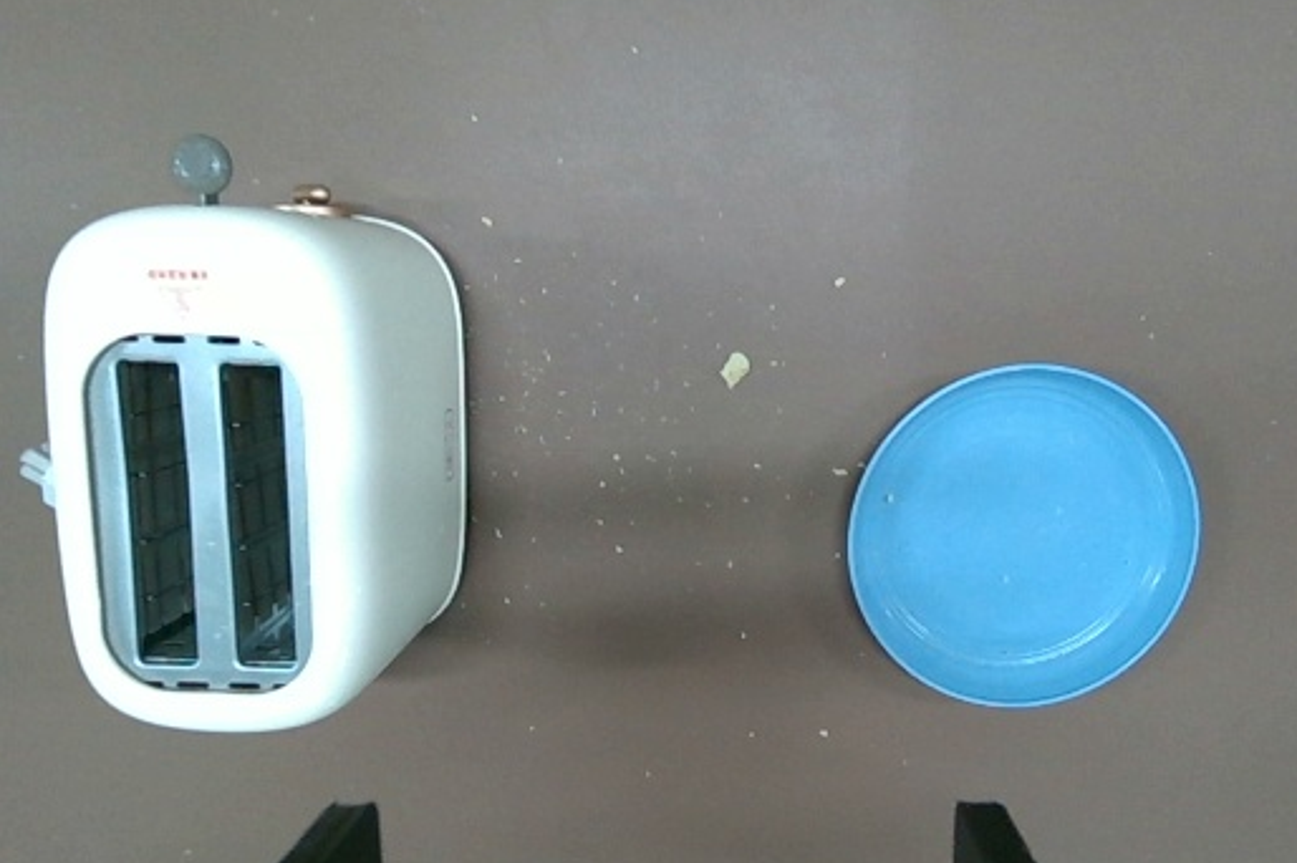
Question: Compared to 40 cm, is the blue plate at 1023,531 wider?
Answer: Nope.

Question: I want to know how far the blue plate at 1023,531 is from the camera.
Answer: 56.2 cm.

